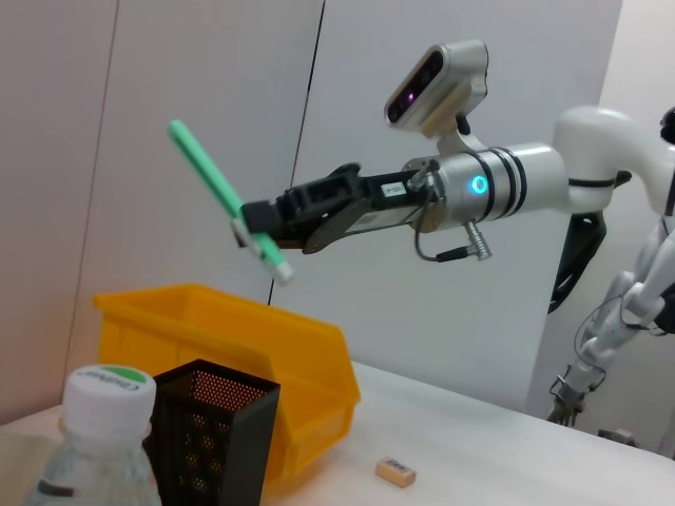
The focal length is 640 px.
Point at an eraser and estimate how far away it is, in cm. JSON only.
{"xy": [390, 469], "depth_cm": 58.9}
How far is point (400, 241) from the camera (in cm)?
93.7
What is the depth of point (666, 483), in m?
0.714
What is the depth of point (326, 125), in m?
0.961
